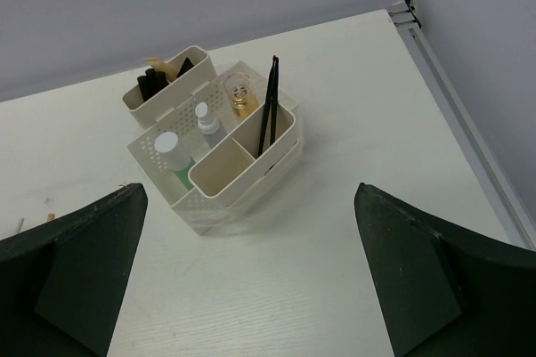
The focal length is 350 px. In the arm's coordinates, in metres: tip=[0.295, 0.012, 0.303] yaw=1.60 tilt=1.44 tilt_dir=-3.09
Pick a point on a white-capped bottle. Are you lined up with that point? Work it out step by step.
White-capped bottle: at (210, 125)
Going straight down, the gripper lands at: (305, 304)
Error right in the image ≈ -0.098 m
Error up in the image ≈ 0.204 m
Image right, in the arm's axes = (cos(yaw), sin(yaw)) = (cos(1.60), sin(1.60)) = (-0.029, 1.000)
Image up, in the arm's axes = (-sin(yaw), cos(yaw)) = (-1.000, -0.029)
Move = error right × image right + error up × image up = -0.098 × (-0.029, 1.000) + 0.204 × (-1.000, -0.029) = (-0.201, -0.104) m
Target = tip + move = (0.295, 0.012) + (-0.201, -0.104) = (0.094, -0.092) m
Length of the move = √((-0.201)² + (-0.104)²) = 0.226 m
Lined up (within 0.02 m)? 0.226 ≥ 0.02, so no
